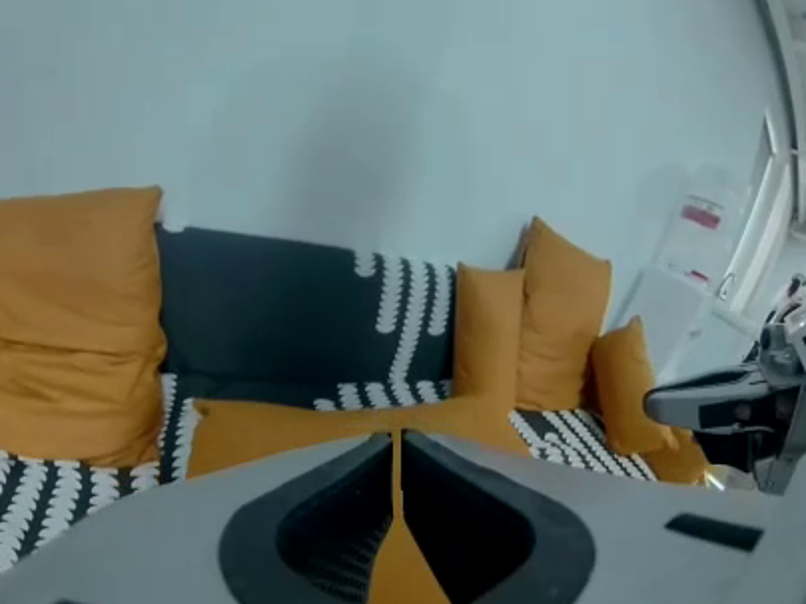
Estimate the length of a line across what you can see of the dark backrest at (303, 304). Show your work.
Real size: about 29.7 cm
Endpoints: (299, 382), (307, 243)
Size in pixels = sqrt((307 - 299)^2 + (382 - 243)^2) = 139 px
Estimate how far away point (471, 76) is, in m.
0.561
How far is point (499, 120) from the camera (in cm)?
62.5
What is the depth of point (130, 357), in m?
0.400
